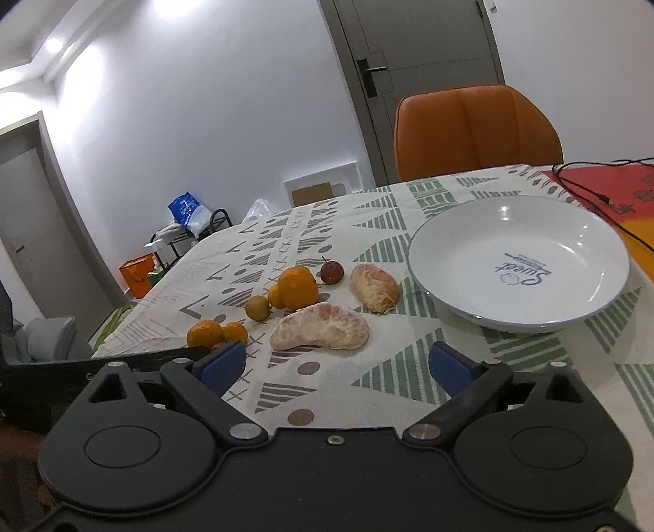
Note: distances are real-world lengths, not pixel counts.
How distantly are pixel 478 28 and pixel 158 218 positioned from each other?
99.31 inches

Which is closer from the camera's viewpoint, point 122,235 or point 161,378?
point 161,378

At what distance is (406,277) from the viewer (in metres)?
0.296

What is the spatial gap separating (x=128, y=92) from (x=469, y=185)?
7.607 feet

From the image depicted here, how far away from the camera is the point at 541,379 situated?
0.227 ft

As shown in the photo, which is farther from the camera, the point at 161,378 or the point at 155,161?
the point at 155,161

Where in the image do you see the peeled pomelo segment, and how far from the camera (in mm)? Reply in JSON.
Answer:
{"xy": [321, 327], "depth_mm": 255}

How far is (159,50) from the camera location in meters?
1.363

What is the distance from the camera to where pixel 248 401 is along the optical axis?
0.721 ft

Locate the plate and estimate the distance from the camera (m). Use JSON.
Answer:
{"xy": [519, 262], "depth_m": 0.256}

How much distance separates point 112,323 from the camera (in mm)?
2100

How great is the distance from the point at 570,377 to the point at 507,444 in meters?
0.041

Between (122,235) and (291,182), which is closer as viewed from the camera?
(291,182)

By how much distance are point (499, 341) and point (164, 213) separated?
2.361 meters

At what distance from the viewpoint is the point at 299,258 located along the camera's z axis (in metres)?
0.397

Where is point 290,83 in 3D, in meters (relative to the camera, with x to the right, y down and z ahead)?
(-0.258, -1.056, 1.487)

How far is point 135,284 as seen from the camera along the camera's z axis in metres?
2.268

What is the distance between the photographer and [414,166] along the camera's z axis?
0.680 meters

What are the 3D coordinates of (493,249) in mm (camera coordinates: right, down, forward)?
(162, -21, 285)
